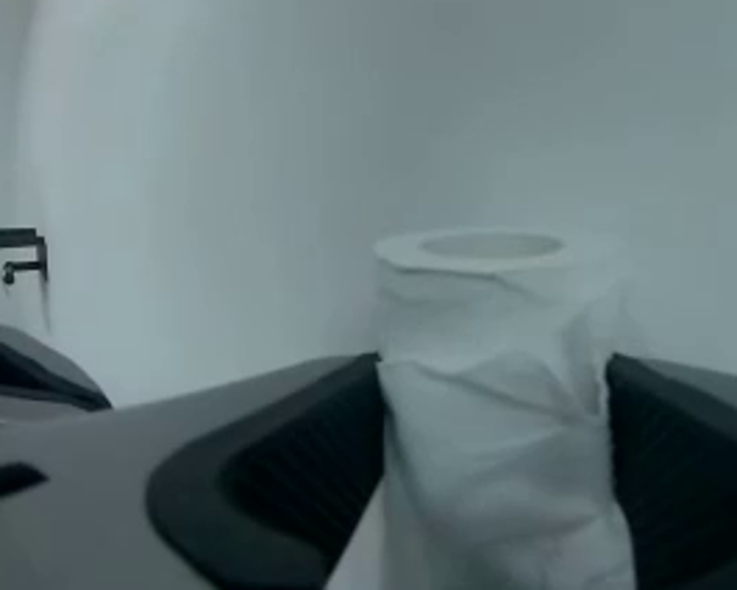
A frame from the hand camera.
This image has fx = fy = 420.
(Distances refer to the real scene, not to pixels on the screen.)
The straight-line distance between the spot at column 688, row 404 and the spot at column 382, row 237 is 135 mm.
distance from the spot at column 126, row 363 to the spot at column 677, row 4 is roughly 550 mm
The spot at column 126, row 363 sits 471 mm from the camera.
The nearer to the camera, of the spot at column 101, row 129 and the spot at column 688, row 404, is the spot at column 688, row 404.
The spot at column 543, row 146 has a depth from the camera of 122 mm.
